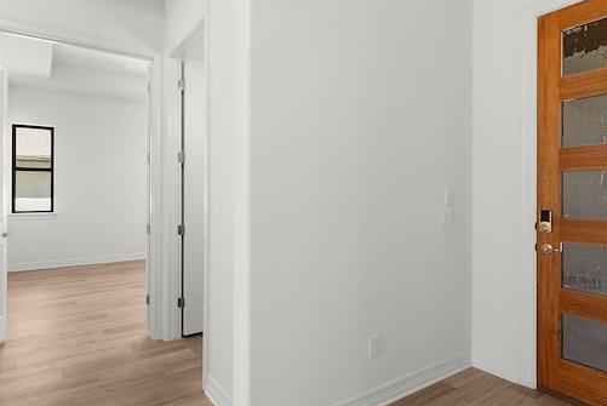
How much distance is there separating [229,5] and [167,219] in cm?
189

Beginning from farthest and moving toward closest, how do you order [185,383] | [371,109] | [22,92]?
[22,92] → [185,383] → [371,109]

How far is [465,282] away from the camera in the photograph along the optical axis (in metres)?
2.76

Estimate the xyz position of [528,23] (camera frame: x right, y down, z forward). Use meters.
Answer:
(1.45, -1.15, 2.40)

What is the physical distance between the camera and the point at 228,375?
224 cm

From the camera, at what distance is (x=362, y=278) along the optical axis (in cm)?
221

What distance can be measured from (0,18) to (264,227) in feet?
8.52

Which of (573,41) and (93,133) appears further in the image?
(93,133)

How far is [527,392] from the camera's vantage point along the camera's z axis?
2396mm

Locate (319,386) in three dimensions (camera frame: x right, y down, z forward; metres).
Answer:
(0.08, 0.96, 2.05)

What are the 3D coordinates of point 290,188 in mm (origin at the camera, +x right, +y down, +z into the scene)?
(-67, -75, 1939)

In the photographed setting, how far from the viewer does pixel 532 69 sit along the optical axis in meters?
2.40

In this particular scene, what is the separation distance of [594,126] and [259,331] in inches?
85.9

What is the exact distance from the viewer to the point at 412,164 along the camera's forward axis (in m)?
2.42

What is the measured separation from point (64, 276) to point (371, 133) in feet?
18.2

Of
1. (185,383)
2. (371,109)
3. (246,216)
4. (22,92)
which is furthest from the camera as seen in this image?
(22,92)

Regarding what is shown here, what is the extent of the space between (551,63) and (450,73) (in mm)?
598

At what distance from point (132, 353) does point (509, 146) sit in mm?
3222

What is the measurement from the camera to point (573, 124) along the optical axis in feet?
7.40

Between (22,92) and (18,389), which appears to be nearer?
(18,389)

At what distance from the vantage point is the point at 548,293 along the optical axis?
7.82 feet

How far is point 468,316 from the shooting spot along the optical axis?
2.78 metres

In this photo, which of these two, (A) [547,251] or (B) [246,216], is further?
(A) [547,251]
